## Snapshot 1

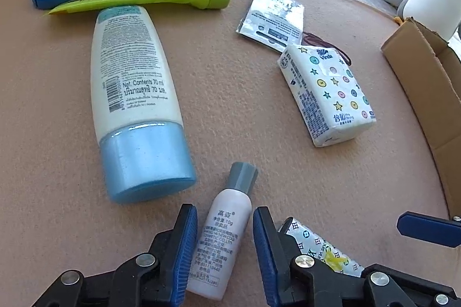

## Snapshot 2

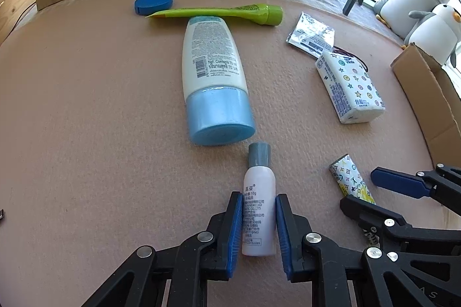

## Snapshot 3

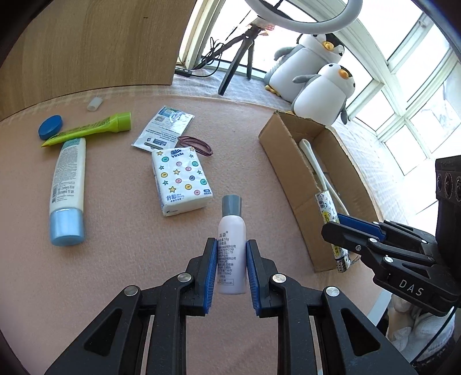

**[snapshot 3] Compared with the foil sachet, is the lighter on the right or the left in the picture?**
right

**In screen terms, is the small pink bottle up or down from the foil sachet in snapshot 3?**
down

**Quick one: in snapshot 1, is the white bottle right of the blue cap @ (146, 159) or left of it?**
right

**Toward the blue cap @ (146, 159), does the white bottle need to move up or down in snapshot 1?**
up

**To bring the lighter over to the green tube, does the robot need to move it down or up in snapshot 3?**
up

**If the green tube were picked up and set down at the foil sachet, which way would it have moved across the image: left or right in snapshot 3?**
right

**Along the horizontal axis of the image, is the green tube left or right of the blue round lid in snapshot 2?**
right

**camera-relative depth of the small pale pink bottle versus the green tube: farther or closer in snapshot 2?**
closer

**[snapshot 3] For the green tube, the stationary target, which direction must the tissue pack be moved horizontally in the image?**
left

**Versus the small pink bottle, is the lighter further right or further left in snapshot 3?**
right

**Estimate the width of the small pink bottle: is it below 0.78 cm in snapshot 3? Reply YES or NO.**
NO

